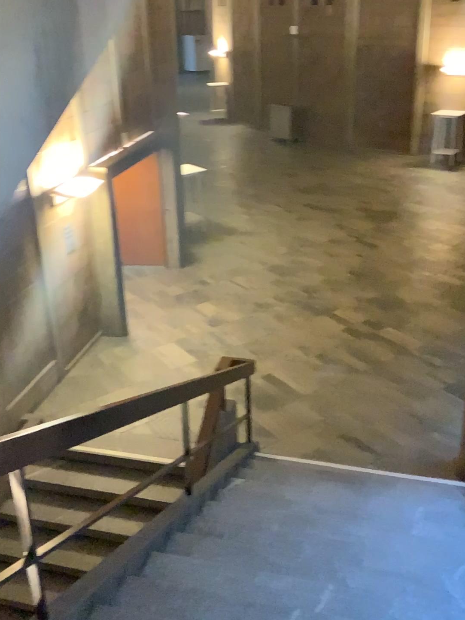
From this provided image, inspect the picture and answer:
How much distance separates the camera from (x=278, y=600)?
10.6 ft

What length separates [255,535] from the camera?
4032mm

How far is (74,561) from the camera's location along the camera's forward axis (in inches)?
120

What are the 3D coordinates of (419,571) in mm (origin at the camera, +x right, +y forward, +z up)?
(994, 3760, -1387)

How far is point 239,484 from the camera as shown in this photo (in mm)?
4989

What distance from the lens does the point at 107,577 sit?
311 centimetres

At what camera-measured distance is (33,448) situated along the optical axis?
2449 mm

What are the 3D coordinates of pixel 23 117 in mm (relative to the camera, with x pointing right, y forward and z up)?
(-793, 2535, 732)

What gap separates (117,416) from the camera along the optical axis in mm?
2989

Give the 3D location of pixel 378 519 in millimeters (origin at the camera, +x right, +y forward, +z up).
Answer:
(945, 4577, -1363)

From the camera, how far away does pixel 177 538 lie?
12.7ft

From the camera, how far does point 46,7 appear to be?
2647 mm
